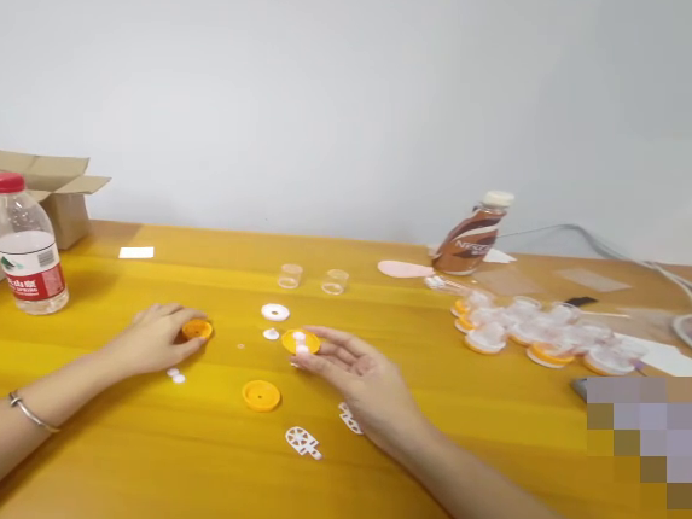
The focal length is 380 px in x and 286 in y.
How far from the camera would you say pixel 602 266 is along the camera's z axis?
0.837 metres

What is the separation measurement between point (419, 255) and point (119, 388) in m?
0.552

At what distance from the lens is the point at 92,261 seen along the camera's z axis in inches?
19.65

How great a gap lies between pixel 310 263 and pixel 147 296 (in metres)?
0.271

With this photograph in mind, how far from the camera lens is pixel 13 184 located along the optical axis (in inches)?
10.88

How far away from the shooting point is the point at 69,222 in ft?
1.629

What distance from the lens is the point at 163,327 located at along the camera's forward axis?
33.9cm

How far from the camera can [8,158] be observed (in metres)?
0.486

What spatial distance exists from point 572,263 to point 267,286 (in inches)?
20.90

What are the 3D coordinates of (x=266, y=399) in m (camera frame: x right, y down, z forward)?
(-0.071, 0.173, 0.361)

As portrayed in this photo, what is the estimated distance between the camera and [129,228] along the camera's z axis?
630mm

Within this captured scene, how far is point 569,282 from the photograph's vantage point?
0.758 meters

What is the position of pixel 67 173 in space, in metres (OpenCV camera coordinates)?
(-0.440, -0.194, 0.516)

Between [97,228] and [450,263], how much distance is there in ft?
1.958

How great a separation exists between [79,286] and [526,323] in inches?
21.71

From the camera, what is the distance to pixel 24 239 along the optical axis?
32.0 centimetres

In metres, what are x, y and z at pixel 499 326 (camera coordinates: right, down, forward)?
(0.151, 0.096, 0.519)
